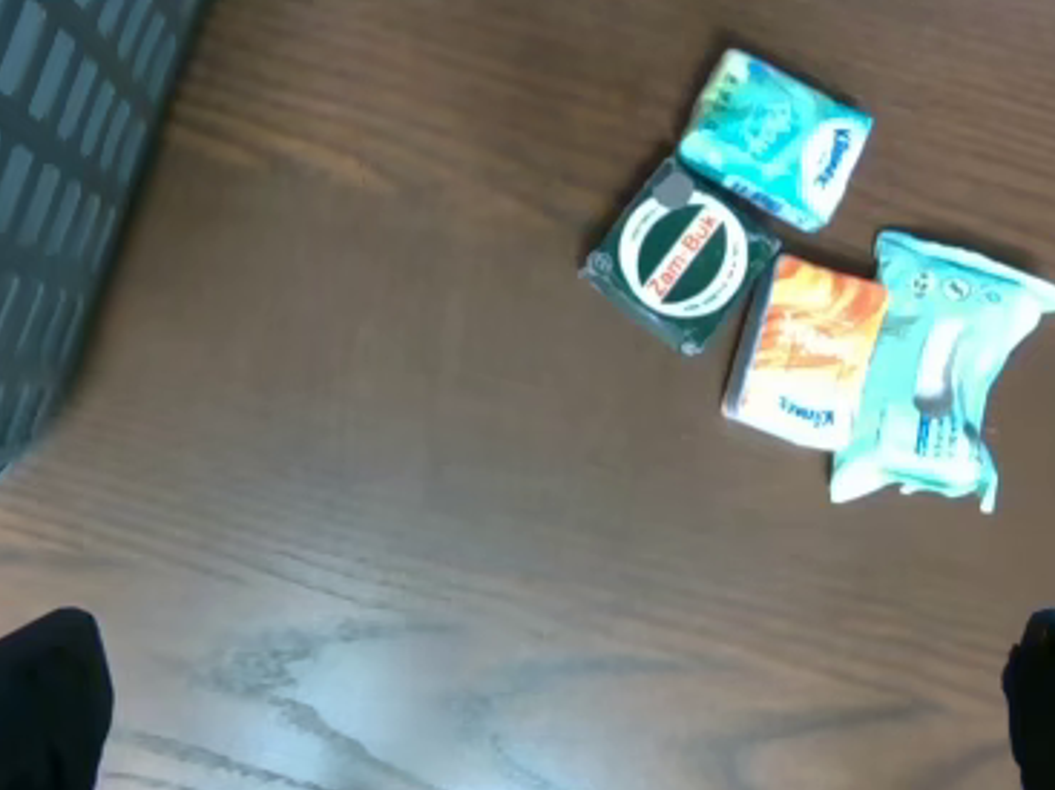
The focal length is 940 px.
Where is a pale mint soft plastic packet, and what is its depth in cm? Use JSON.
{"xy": [967, 305], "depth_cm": 40.0}
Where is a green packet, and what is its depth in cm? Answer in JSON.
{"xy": [679, 259], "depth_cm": 40.3}
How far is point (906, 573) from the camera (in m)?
0.42
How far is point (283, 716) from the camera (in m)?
0.40
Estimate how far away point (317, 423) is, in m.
0.41
